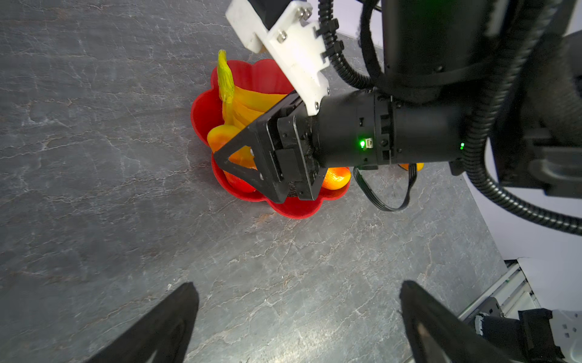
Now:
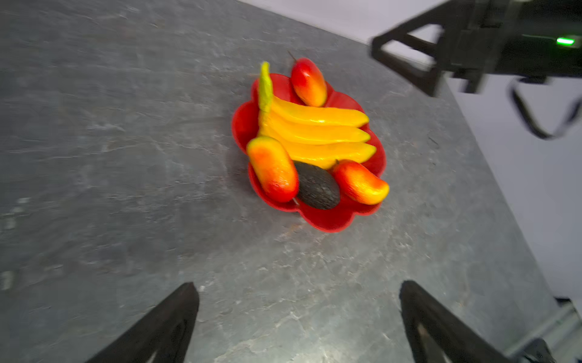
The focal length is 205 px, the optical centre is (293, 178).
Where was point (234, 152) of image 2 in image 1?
[196, 144]
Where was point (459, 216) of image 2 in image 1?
[423, 195]
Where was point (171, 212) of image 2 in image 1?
[129, 211]
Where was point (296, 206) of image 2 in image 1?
[264, 195]
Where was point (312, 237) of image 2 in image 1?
[284, 225]
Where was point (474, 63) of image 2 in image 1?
moved
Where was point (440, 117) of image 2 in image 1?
hidden
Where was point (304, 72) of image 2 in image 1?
moved
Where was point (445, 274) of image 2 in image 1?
[410, 249]
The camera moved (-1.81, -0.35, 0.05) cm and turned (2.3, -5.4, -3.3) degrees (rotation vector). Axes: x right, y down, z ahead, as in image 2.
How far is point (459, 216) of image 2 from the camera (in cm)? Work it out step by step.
Same point in image 1: (423, 195)
Lens distortion: small
With the camera's turn undone = (423, 195) rotated by (-2.3, 5.4, 3.3) degrees = (451, 213)
Disparity in x = 451 − 459 = -8 px, too small to triangulate
Depth by eye ≈ 46.1 cm
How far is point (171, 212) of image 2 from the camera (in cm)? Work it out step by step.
Same point in image 1: (129, 211)
Lens distortion: small
With the camera's turn undone = (129, 211) rotated by (-2.3, 5.4, 3.3) degrees = (156, 209)
Disparity in x = 156 − 171 = -15 px
Pixels from centre = 156 − 293 = -137 px
Depth = (focal length × move right − pixels from centre × move ahead) ÷ disparity = (205 × (-1.81) − (-137) × 0.05) ÷ (-15) = (-371.05 − (-6.85)) ÷ (-15) = -364.2 ÷ (-15) = 24.3 cm
